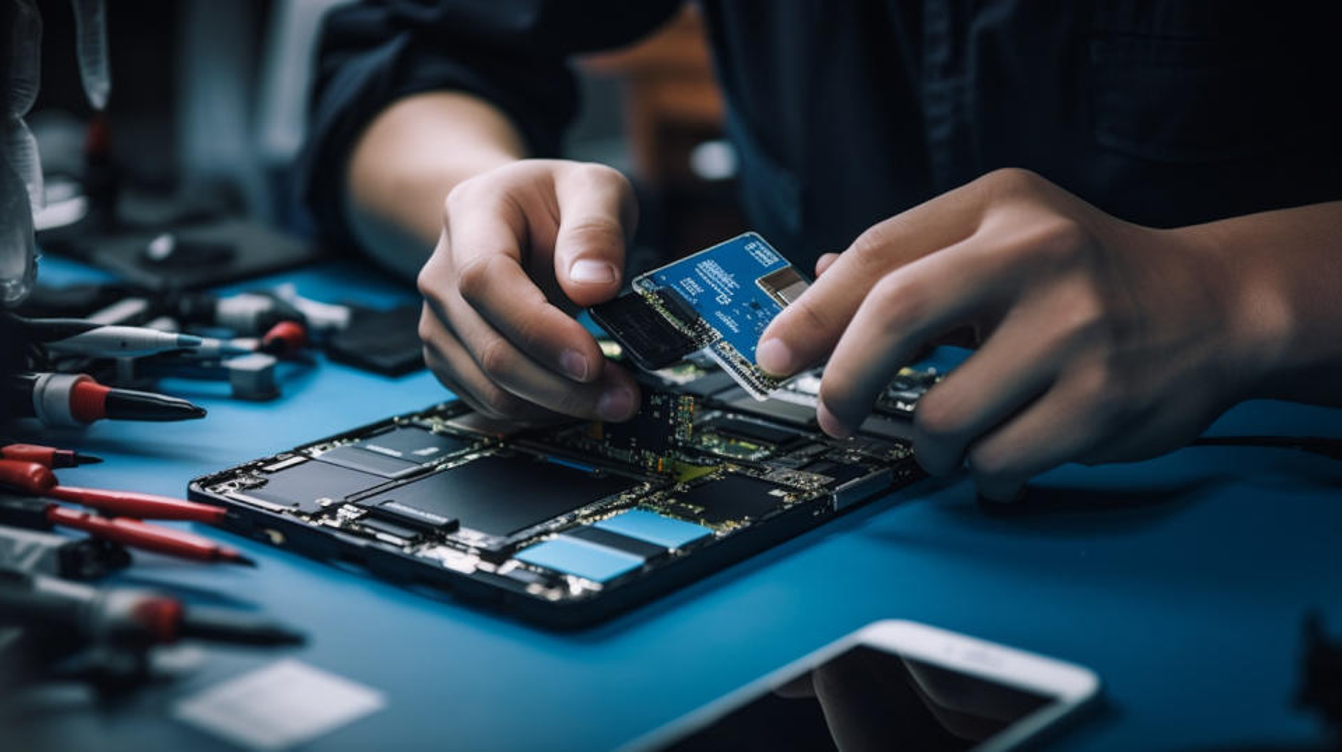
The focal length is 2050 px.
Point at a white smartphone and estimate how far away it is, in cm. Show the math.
Location: (889, 696)
Edge pixels: (629, 747), (1095, 680)
Size in pixels = √((1095 − 629)² + (747 − 680)²) = 471 px
Physical size ≈ 12.8 cm
Depth = focal length × physical size ÷ size in pixels = 2050 × 12.8 ÷ 471 = 55.7 cm
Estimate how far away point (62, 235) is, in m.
1.040
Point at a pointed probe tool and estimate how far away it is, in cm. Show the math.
Location: (104, 338)
Edge pixels: (24, 331), (199, 345)
Size in pixels = √((199 − 24)² + (345 − 331)²) = 176 px
Physical size ≈ 6.6 cm
Depth = focal length × physical size ÷ size in pixels = 2050 × 6.6 ÷ 176 = 76.9 cm
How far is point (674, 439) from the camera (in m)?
0.712
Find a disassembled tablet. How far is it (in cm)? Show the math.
Location: (582, 482)
Edge pixels: (241, 533), (906, 432)
Size in pixels = √((906 − 241)² + (533 − 432)²) = 673 px
Physical size ≈ 22.2 cm
Depth = focal length × physical size ÷ size in pixels = 2050 × 22.2 ÷ 673 = 67.6 cm
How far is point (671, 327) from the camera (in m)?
0.695
